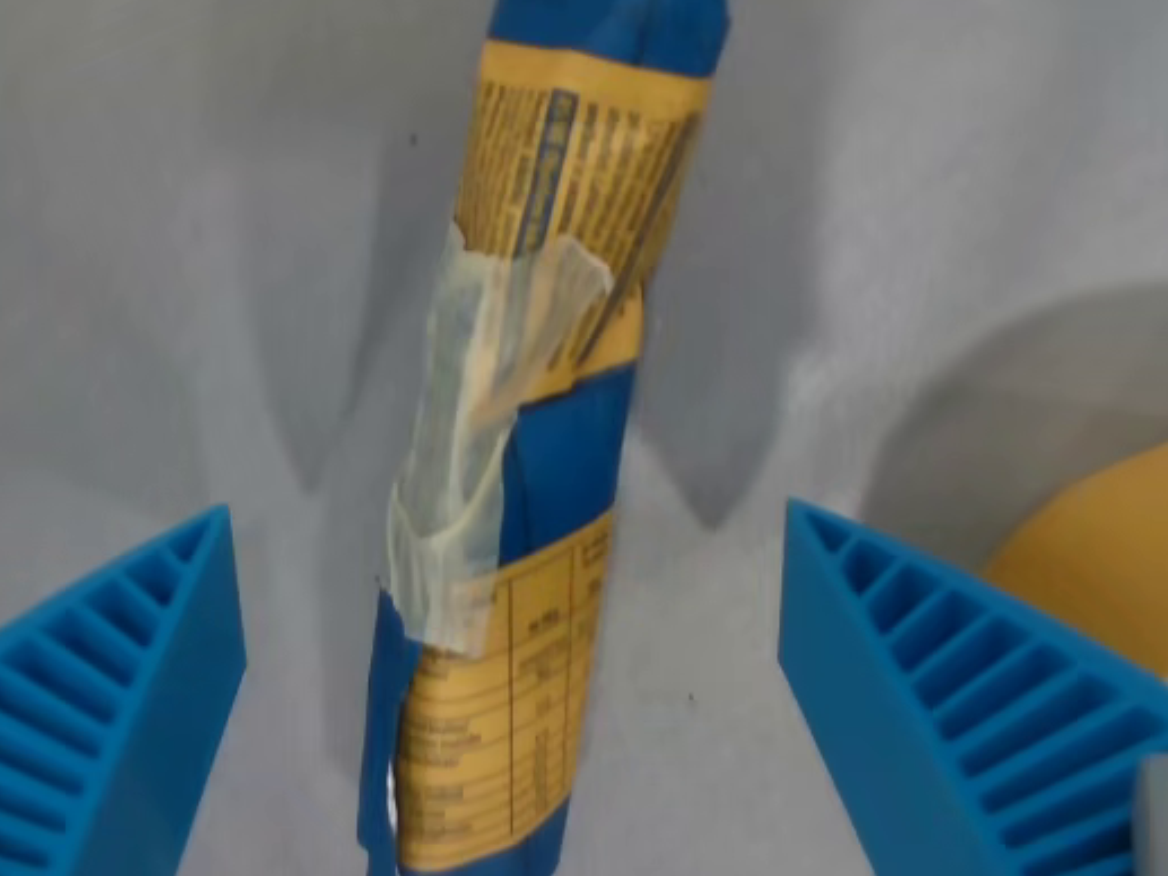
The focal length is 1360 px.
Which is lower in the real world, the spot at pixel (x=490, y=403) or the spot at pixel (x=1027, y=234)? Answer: The spot at pixel (x=1027, y=234)
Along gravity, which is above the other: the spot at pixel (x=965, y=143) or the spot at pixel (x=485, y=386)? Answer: The spot at pixel (x=485, y=386)
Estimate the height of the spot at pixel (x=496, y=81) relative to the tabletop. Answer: Roughly 23 millimeters
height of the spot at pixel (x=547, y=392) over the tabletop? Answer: Roughly 26 millimeters
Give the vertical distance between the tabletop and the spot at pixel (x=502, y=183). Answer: Roughly 31 millimeters
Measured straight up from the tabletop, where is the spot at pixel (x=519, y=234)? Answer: Roughly 35 millimeters
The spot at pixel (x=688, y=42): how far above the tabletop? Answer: Roughly 35 millimeters
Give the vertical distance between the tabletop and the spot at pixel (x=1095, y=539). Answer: Roughly 15 millimeters
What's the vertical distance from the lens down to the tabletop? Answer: Roughly 206 millimeters
